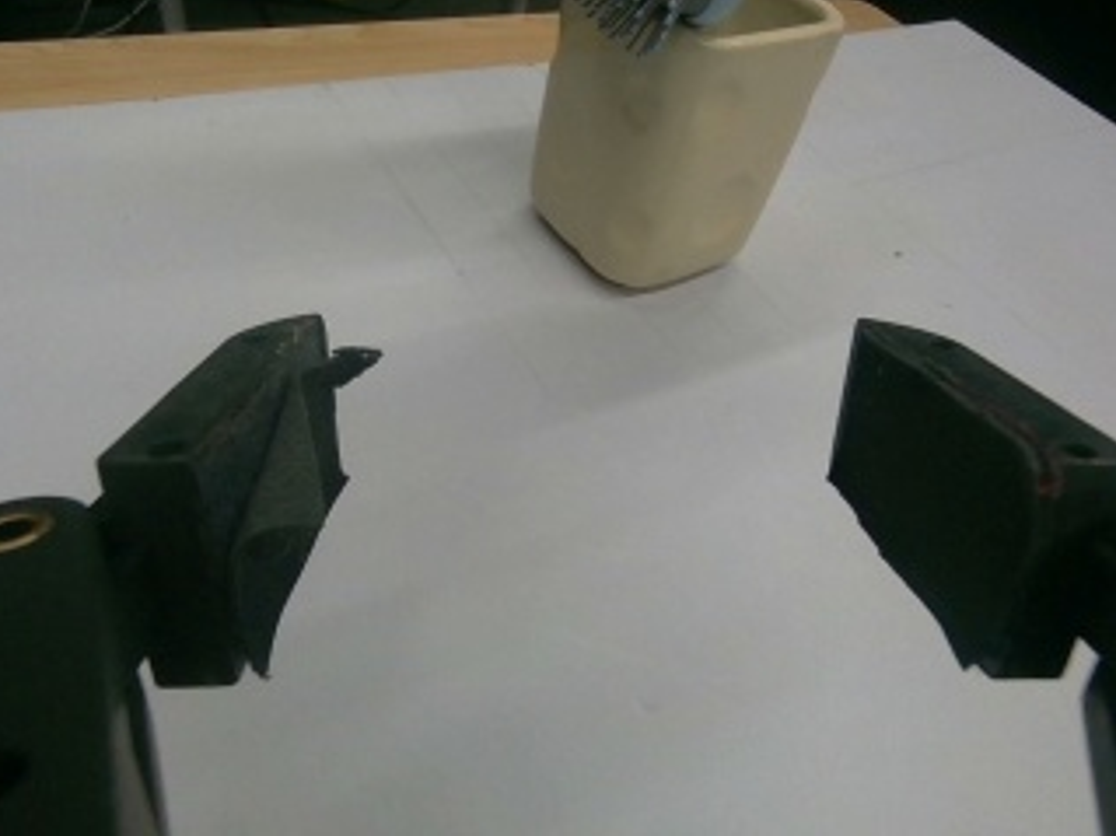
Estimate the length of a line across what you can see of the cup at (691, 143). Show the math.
Physical size: about 9.9 cm
Edge pixels: (537, 143), (792, 143)
Size in pixels = 792 - 537 = 255 px
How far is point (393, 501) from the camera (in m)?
0.23
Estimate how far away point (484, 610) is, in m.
0.22
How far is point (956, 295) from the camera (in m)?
0.36
